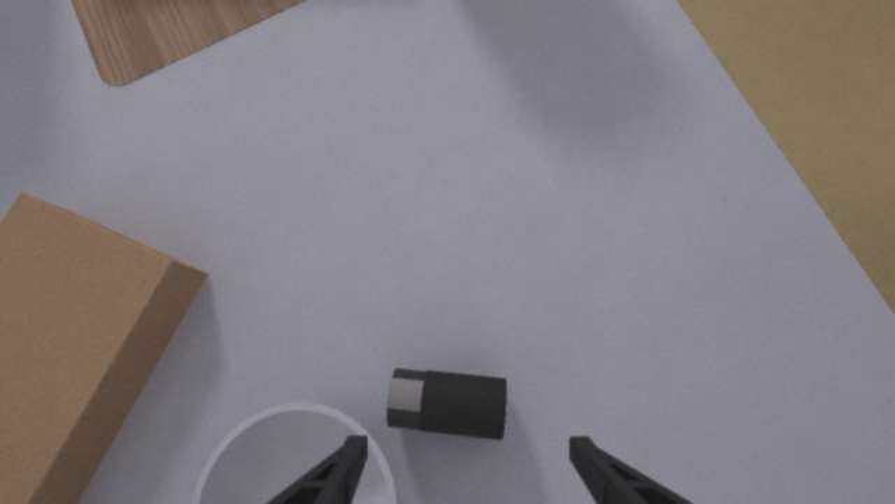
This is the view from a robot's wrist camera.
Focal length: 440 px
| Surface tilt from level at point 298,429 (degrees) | 45 |
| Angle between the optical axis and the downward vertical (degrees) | 15 |
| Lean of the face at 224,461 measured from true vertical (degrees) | 22 |
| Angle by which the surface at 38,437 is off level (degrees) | 0 |
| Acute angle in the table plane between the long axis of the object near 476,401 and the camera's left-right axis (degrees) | 6 |
